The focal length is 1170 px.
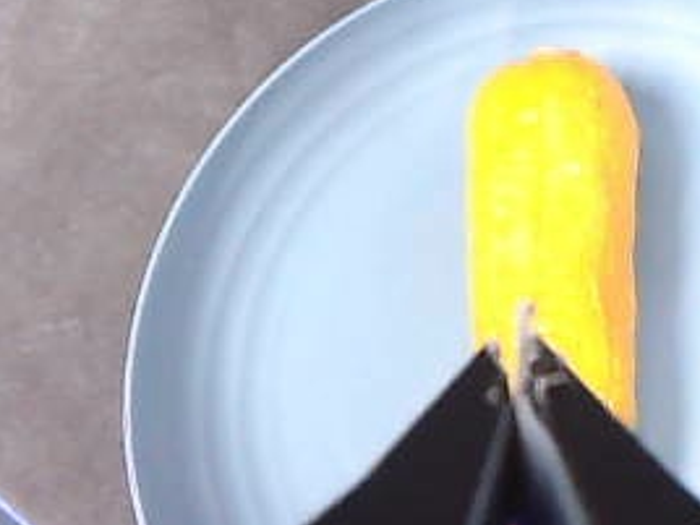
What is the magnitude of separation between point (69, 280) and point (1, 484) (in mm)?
55

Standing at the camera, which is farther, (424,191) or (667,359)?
(424,191)

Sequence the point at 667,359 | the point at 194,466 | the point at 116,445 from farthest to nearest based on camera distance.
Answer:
the point at 116,445, the point at 194,466, the point at 667,359

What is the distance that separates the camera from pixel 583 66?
0.265 m

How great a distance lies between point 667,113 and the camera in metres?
0.292

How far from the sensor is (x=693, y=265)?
0.909 ft

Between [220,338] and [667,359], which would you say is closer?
[667,359]

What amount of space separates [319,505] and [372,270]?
5.9 cm

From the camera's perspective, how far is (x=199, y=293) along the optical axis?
0.310m

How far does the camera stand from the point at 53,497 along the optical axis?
1.051 ft

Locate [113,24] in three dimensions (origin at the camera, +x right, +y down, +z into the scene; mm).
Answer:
(-72, -74, 372)

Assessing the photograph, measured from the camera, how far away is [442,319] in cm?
29.6

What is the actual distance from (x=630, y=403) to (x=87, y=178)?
17.5cm

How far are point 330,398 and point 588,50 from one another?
0.111 metres

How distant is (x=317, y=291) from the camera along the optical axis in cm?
30.9

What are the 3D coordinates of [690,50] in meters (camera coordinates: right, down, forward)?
(0.087, -0.054, 0.291)

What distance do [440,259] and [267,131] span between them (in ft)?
0.188

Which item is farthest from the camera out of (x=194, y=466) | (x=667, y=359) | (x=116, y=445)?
(x=116, y=445)

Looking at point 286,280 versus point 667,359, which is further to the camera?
point 286,280

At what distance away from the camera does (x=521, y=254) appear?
25.5 cm

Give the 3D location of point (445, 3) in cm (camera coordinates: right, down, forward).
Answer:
(2.5, -6.9, 30.9)

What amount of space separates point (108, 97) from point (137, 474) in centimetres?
12.4

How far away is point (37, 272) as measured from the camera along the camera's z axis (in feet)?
1.140
